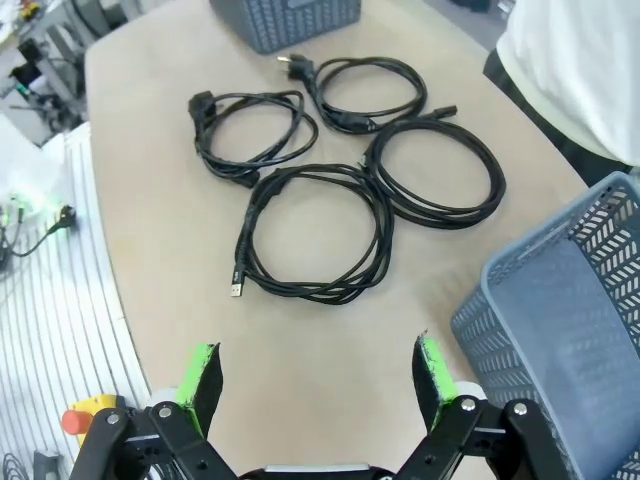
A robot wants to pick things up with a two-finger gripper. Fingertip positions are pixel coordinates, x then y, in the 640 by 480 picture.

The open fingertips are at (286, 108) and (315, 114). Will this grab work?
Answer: No

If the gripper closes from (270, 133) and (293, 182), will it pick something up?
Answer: No

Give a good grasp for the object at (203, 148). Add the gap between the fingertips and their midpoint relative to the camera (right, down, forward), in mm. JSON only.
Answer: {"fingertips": [[191, 154], [220, 142]], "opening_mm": 42, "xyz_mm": [-152, -131, 451]}

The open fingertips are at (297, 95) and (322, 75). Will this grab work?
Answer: No

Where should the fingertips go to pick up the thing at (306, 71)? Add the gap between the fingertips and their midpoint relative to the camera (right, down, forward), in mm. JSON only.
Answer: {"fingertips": [[292, 82], [316, 63]], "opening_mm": 52, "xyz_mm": [-23, -253, 481]}

